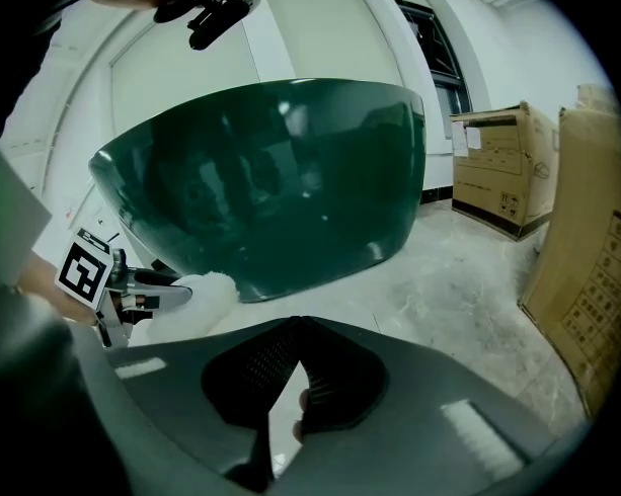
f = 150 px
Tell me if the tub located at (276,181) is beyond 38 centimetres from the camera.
no
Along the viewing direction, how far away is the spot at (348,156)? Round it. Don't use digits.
twenty-seven centimetres
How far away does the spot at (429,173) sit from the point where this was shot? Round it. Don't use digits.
seventy-nine centimetres
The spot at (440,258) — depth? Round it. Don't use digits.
forty-four centimetres
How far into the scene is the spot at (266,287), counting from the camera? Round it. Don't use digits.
forty-two centimetres
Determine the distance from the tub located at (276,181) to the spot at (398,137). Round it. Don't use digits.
thirty centimetres
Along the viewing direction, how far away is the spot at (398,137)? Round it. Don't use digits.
twenty-seven centimetres
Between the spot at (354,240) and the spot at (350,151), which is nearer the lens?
the spot at (350,151)
